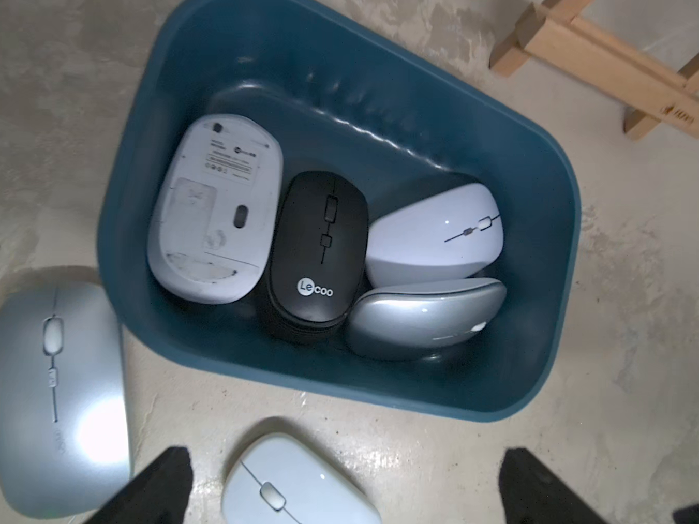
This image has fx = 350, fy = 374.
Which is more close to camera, the pale mouse at (435, 235) or the silver mouse at (52, 395)?
The silver mouse.
Does the shiny grey mouse at (424, 314) or the upside-down white mouse at (214, 207) sit farther from the camera?
The shiny grey mouse.
What is the real-world size of the upside-down white mouse at (214, 207) at its longest?
3.6 inches.
Depth of the black mouse at (319, 244) from the viewer?
7.8 inches.
Distance, the pale mouse at (435, 235) to the upside-down white mouse at (214, 207)?
5.2 inches.
Quick check: width of the shiny grey mouse at (424, 314)?
1.7 inches.
